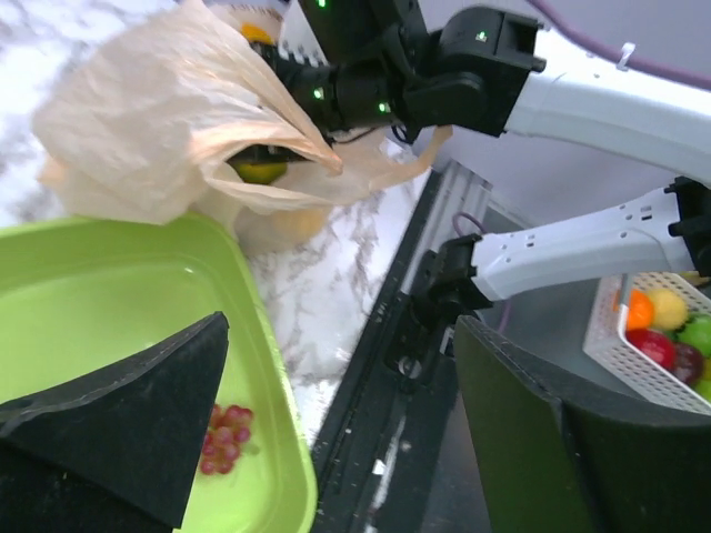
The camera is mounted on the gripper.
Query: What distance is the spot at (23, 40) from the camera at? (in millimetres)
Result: 555 millimetres.
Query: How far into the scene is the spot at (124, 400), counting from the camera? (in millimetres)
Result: The camera is 82 millimetres from the spot at (124, 400).
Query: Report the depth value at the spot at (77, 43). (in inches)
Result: I'd estimate 23.0 inches.
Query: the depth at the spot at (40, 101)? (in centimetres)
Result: Around 53.0 centimetres.
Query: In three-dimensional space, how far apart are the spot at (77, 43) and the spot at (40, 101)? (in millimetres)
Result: They're about 114 millimetres apart.
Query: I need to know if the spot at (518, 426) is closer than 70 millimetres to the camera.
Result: no
